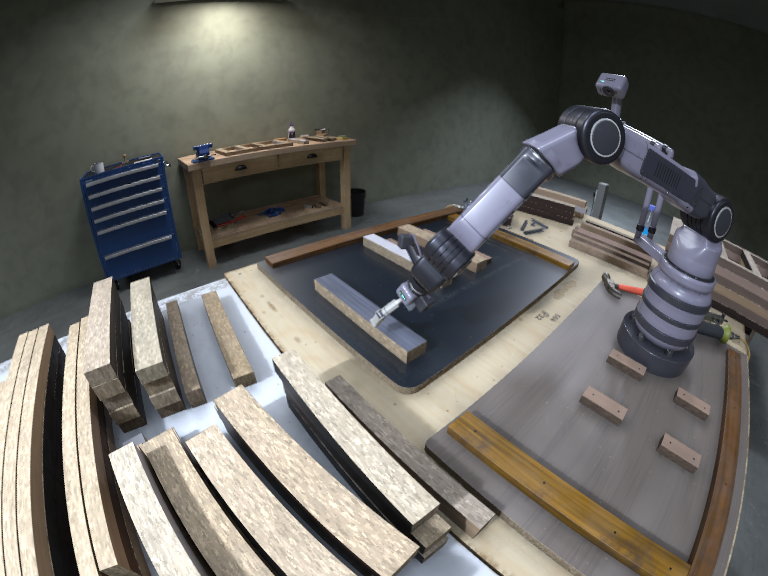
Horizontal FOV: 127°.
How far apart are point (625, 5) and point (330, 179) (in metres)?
6.923

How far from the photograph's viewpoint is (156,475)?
1.113 ft

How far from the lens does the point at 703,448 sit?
38.8 cm

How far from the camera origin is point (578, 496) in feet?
1.167

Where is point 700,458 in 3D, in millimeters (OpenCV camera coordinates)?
(536, 289, 357)

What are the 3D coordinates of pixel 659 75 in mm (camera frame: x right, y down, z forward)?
(5227, -4032, 4180)

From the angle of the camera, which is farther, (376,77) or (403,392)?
(376,77)

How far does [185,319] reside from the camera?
0.734 meters

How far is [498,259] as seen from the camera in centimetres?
101.4

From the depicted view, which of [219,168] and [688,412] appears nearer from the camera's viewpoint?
[688,412]

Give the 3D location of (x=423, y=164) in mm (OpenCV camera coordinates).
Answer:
(533, -1668, 4448)

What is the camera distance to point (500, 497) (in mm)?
387

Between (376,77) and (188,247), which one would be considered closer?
(188,247)

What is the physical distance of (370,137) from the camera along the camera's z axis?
3735 millimetres

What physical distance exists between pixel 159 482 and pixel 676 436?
82.6cm

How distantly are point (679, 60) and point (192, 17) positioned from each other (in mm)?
7569

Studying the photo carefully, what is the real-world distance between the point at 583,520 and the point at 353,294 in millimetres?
618

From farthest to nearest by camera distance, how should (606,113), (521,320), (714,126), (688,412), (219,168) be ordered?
1. (714,126)
2. (219,168)
3. (521,320)
4. (688,412)
5. (606,113)

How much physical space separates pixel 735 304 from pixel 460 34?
469.9cm

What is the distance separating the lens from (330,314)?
74.7cm

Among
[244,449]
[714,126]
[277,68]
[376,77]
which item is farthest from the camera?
[714,126]

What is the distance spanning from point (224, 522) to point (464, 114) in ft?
17.247

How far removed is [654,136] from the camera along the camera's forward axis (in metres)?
4.788
